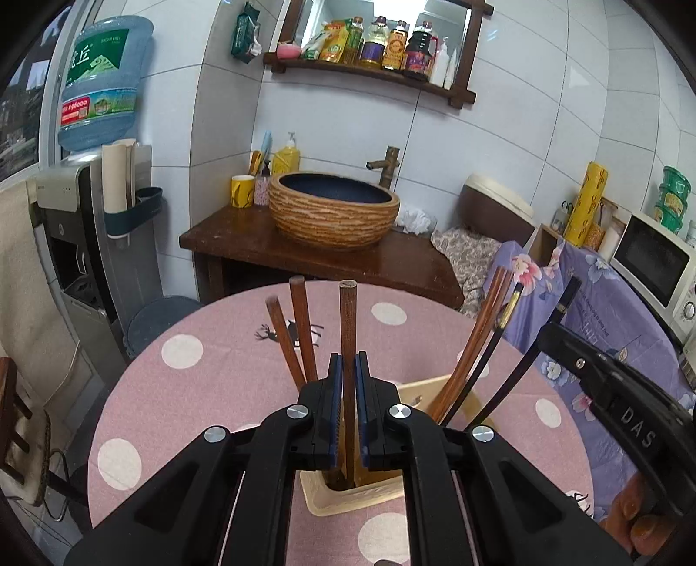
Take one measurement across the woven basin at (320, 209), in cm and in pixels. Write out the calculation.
Real span ≈ 32.5 cm
Edges: (270, 202), (393, 221)
Span in pixels = √((393 − 270)² + (221 − 202)²) = 124 px
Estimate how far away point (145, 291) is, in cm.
70.9
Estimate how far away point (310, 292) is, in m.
0.528
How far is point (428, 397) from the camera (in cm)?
21.4
